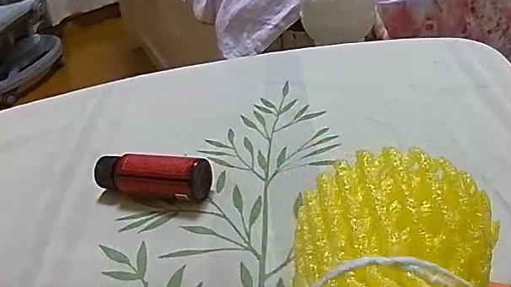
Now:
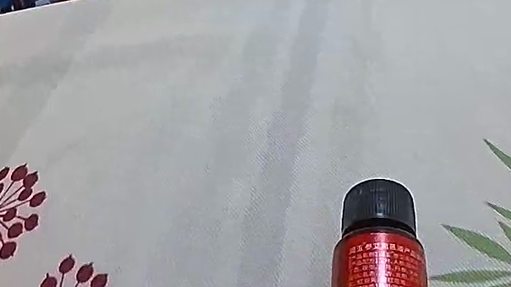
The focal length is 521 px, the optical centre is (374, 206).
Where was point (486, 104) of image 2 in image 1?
[173, 139]
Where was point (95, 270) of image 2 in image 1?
out of view
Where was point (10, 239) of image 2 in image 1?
out of view
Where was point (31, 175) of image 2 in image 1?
out of view
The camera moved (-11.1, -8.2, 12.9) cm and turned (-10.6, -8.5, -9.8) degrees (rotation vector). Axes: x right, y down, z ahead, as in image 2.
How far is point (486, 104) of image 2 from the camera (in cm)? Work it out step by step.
In image 1: (173, 139)
Lens distortion: too large to triangulate
Estimated depth ≈ 19.0 cm
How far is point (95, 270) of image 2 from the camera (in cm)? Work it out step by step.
In image 1: out of view, so can't triangulate
Estimated depth ≈ 14.4 cm
